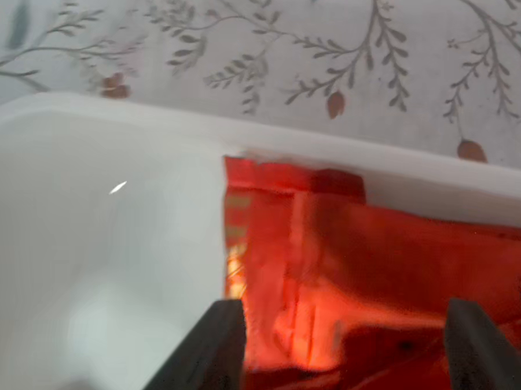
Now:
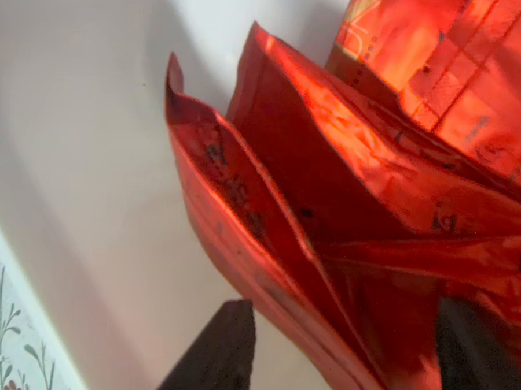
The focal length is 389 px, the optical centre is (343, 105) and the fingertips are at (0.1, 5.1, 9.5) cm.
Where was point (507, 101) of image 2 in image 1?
[343, 301]
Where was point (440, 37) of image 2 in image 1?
[284, 279]
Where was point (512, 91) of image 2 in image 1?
[342, 291]
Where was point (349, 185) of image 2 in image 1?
out of view
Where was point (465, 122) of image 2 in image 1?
[326, 331]
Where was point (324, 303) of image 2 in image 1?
out of view
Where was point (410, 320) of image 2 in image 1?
out of view
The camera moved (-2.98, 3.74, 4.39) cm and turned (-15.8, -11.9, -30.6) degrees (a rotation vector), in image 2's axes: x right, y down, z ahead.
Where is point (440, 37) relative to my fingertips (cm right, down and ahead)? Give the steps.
In image 1: (284, 279)
Lens distortion: small, but non-square pixels can throw off triangulation
Depth by eye: about 10.5 cm
Right of the camera = (x - centre x) * depth / focal length = (440 - 343) * 10.5 / 389 = 2.6 cm
Down from the camera = (y - centre y) * depth / focal length = (37 - 105) * 10.5 / 389 = -1.8 cm
From the fingertips = (right, down, depth) - fingertips = (2.6, -1.8, 10.5) - (0.1, 5.1, 9.5) = (2.5, -6.9, 1.0) cm
Between the fingers? no
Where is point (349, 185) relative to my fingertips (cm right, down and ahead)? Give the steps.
In image 1: out of view, so can't triangulate
Depth by eye: about 10.5 cm
Right of the camera: about 0.2 cm
Down from the camera: about 2.0 cm
From the fingertips = (right, down, depth) - fingertips = (0.2, 2.0, 10.5) - (0.1, 5.1, 9.5) = (0.1, -3.1, 1.0) cm
Between the fingers? no
